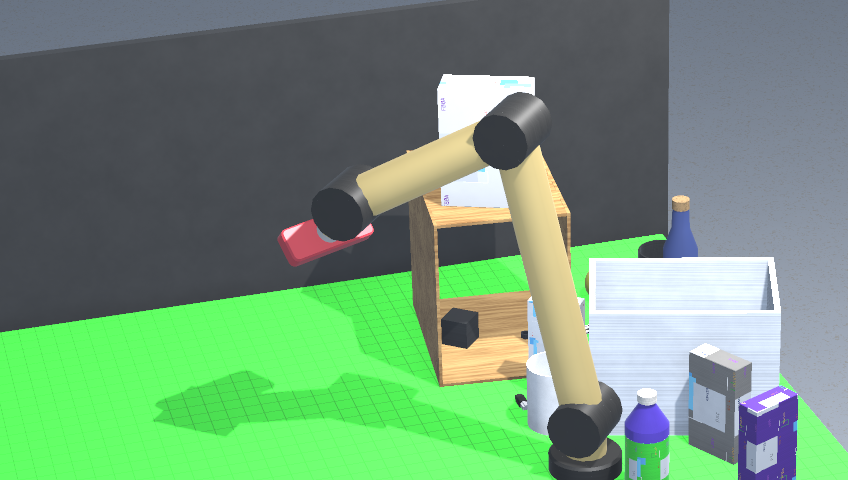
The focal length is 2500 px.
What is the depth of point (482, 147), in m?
3.705
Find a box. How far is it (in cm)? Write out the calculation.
Position in the image: (717, 400)
Endpoints: (719, 458), (720, 349)
Size in the image = √((720 - 719)² + (458 - 349)²) = 109 px
Real size ≈ 17.7 cm
Depth = focal length × real size / size in the image = 2500 × 17.7 / 109 = 406.0 cm
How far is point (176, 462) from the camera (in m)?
3.989
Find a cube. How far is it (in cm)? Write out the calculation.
Position in the image: (460, 328)
Endpoints: (460, 309), (460, 347)
Size in the image = 347 - 309 = 38 px
Real size ≈ 6.6 cm
Depth = focal length × real size / size in the image = 2500 × 6.6 / 38 = 434.2 cm
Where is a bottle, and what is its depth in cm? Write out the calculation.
Position in the image: (646, 440)
Endpoints: (625, 434), (668, 434)
Size in the image = 668 - 625 = 43 px
Real size ≈ 6.5 cm
Depth = focal length × real size / size in the image = 2500 × 6.5 / 43 = 377.9 cm
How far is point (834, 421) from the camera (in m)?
5.298
